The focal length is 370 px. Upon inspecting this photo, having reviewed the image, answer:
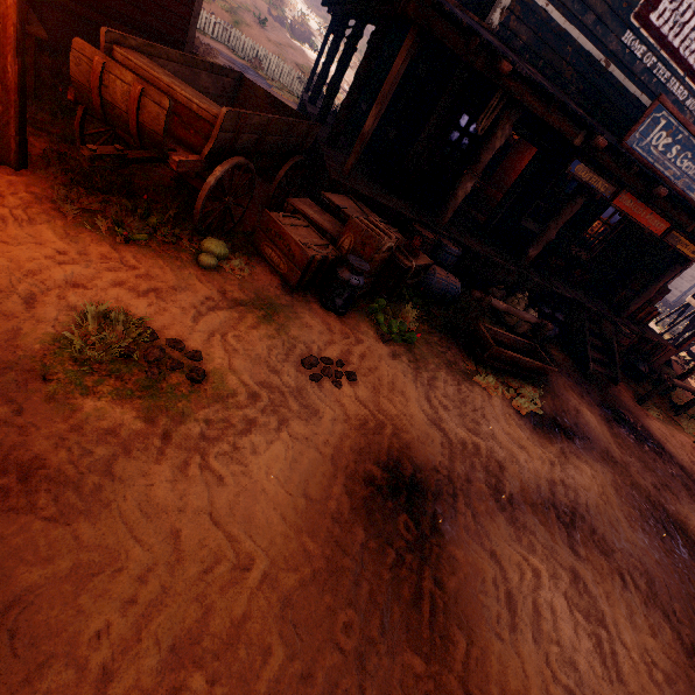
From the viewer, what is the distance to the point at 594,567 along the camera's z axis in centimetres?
403

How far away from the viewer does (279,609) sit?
7.64ft

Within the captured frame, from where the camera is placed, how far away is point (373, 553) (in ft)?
9.56

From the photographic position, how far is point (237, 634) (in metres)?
2.14

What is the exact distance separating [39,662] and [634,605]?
502 centimetres

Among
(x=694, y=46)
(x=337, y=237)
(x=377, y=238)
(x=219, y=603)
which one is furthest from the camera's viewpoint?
(x=694, y=46)

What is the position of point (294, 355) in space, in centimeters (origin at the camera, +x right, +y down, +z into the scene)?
(-59, 8, 417)

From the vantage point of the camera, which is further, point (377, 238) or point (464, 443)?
point (377, 238)

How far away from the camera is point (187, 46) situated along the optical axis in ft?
26.8

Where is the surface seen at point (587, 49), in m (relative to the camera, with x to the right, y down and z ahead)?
(4.87, -6.06, 7.56)

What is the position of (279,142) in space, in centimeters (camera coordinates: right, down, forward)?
(-99, -297, 538)

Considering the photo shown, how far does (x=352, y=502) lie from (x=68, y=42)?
9946mm

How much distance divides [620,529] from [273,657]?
4.74 meters

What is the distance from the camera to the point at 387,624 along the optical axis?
8.44 ft

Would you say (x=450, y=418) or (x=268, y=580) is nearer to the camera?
(x=268, y=580)

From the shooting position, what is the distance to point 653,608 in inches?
158

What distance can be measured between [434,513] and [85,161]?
16.1 ft

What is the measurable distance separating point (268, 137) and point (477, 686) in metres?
6.02

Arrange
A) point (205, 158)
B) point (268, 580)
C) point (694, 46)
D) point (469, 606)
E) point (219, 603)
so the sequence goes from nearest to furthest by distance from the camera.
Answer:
1. point (219, 603)
2. point (268, 580)
3. point (469, 606)
4. point (205, 158)
5. point (694, 46)

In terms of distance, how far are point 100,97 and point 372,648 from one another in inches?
210

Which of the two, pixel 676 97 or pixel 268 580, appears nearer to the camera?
pixel 268 580

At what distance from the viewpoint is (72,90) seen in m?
3.92

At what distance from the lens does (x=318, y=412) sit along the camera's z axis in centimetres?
373
